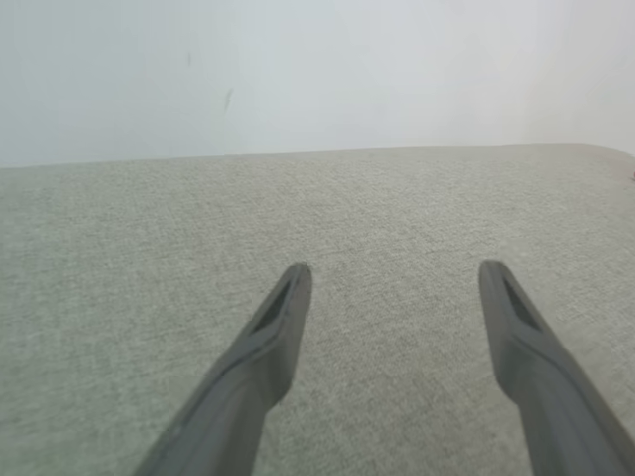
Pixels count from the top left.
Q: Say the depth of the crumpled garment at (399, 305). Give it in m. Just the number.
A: can't see any crumpled garment
Q: distance camera point (34, 121)
Give it in m. Just the number.
A: 0.384
Q: Is it point (367, 444) or point (172, 130) that's closer to the camera?
A: point (367, 444)
